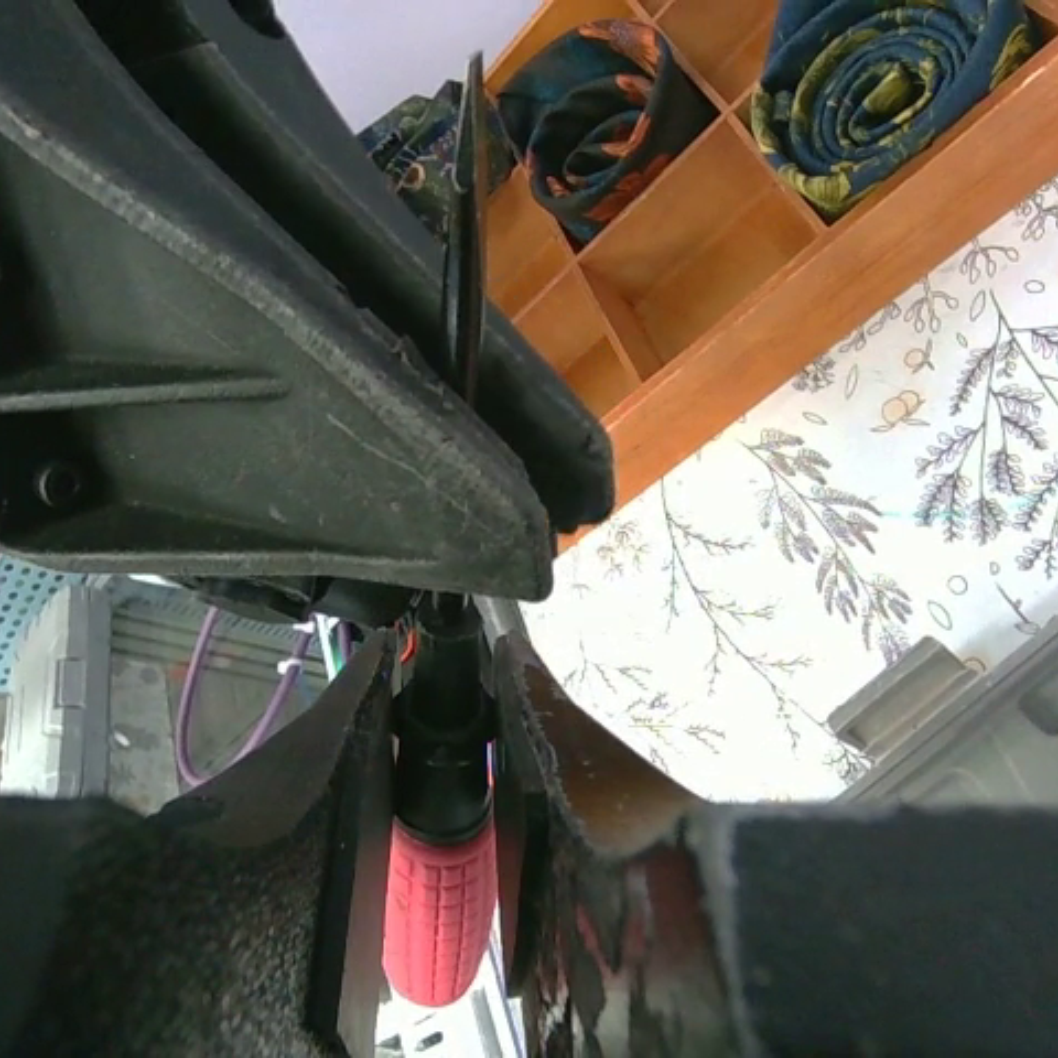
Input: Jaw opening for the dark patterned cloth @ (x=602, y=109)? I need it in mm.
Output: From the image, the width of the dark patterned cloth @ (x=602, y=109) is estimated at 78 millimetres.
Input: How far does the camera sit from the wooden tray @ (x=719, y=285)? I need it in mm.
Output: The z-distance from the camera to the wooden tray @ (x=719, y=285) is 378 millimetres.
